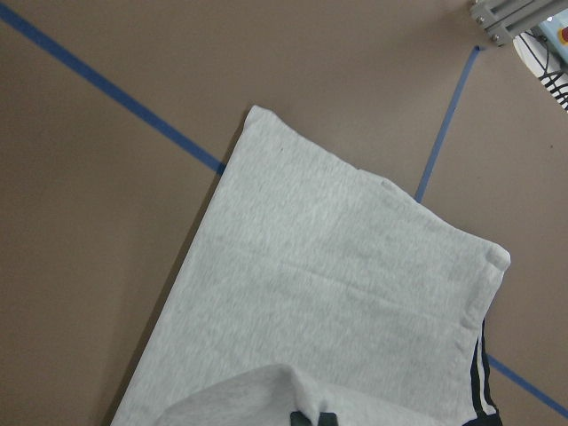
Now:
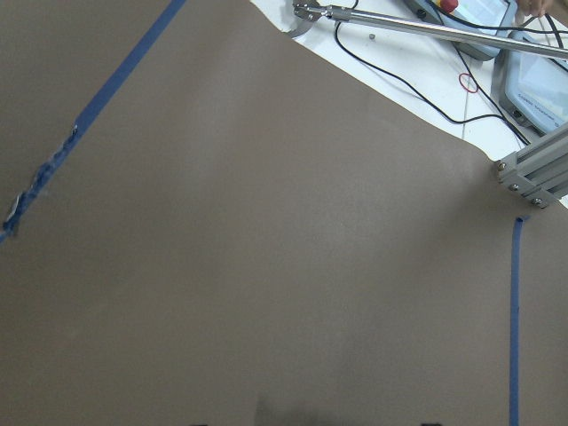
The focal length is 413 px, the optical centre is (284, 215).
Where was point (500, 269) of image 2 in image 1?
[450, 76]
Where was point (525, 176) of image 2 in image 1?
[491, 9]
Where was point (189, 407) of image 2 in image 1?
[205, 73]
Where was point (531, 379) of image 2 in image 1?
[449, 153]
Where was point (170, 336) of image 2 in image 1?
[197, 25]
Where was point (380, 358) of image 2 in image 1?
[342, 96]
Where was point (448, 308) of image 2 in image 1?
[401, 85]
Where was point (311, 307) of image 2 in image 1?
[299, 45]
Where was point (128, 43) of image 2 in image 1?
out of view
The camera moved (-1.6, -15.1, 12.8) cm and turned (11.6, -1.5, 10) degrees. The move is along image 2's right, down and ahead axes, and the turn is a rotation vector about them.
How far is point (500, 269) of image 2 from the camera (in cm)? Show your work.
Match in image 1: (450, 76)
Lens distortion: small
Without the rotation = (450, 76) rotated by (-11.6, 1.5, -10) degrees = (435, 137)
Shift in y = 137 - 269 = -132 px
Pixels from centre = 137 - 215 = -78 px
Depth = (focal length * move down - pixels from centre * move ahead) / shift = (413 * (-15.1) - (-78) * 12.8) / (-132) = (-6236.3 - (-998.4)) / (-132) = -5237.9 / (-132) = 39.7 cm
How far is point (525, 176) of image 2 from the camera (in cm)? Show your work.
Match in image 1: (491, 9)
Lens distortion: small
Without the rotation = (491, 9) rotated by (-11.6, 1.5, -10) degrees = (458, 73)
Shift in y = 73 - 176 = -103 px
Pixels from centre = 73 - 215 = -142 px
Depth = (focal length * move down - pixels from centre * move ahead) / shift = (413 * (-15.1) - (-142) * 12.8) / (-103) = (-6236.3 - (-1817.6)) / (-103) = -4418.7 / (-103) = 42.9 cm
